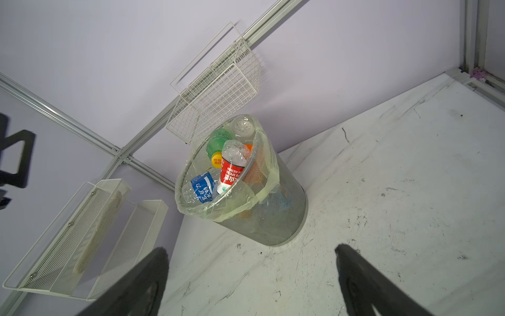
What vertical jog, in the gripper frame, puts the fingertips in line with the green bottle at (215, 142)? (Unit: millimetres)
108 down
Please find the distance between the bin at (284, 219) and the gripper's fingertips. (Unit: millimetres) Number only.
370
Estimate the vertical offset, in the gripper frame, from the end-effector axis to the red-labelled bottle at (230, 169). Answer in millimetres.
79 down
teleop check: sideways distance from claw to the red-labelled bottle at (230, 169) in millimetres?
30 to the left
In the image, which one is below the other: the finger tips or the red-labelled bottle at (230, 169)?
The finger tips
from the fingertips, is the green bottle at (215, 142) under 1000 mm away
Yes
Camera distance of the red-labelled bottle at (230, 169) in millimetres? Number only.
314
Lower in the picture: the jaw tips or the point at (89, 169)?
The jaw tips
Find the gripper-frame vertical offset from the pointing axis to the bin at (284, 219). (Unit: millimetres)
248 down
